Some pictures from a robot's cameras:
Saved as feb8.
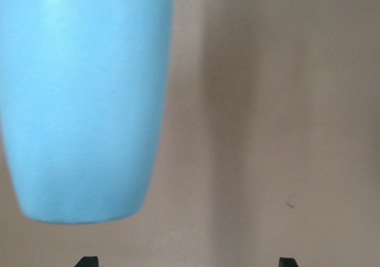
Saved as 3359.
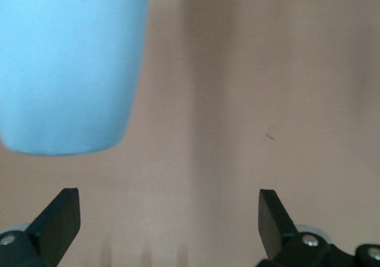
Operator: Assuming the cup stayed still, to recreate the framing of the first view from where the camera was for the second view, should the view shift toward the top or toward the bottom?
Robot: Toward the top
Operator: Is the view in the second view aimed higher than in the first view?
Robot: No
